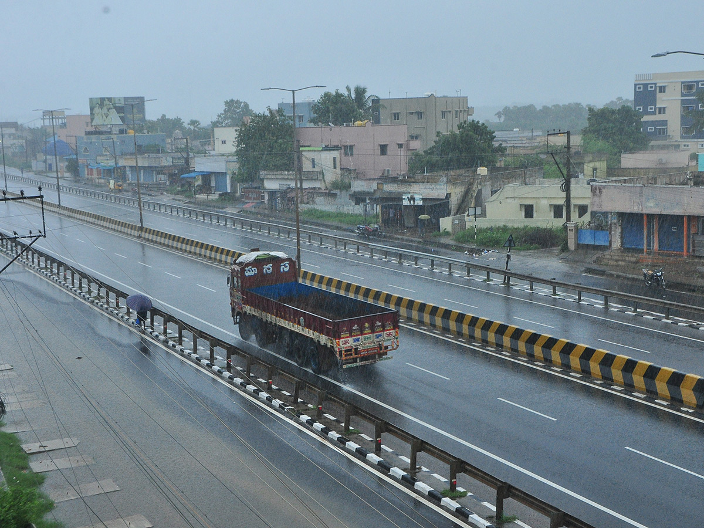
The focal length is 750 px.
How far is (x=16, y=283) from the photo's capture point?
122 ft

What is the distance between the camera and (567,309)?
29.2 m

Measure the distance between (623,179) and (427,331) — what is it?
26453mm

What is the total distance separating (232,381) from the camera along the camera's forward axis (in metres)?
21.0

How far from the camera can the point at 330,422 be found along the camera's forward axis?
17578 mm

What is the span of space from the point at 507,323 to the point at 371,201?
109ft

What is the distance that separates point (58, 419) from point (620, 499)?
13138 mm

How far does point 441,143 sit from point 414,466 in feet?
195

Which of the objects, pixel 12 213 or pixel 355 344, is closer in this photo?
pixel 355 344

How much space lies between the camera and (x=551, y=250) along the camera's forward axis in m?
44.2

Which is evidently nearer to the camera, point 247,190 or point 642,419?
point 642,419

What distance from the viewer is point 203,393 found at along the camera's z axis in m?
20.1

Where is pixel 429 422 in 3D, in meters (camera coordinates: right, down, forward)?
(1.82, 3.73, 17.62)

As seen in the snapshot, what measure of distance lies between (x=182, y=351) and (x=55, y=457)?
850cm

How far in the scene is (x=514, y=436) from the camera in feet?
54.0

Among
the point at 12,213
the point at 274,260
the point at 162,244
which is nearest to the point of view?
the point at 274,260

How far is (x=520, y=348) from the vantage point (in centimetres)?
2319

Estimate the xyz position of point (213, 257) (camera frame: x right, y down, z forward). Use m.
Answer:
(-7.90, -0.39, 42.66)

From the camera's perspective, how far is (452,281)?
1401 inches

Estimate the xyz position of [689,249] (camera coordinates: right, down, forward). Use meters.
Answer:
(17.08, -0.76, 37.75)

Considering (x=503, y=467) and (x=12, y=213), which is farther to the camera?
(x=12, y=213)

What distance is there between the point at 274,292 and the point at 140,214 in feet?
99.5

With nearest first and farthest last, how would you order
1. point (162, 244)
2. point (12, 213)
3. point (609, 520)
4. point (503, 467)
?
point (609, 520) < point (503, 467) < point (162, 244) < point (12, 213)
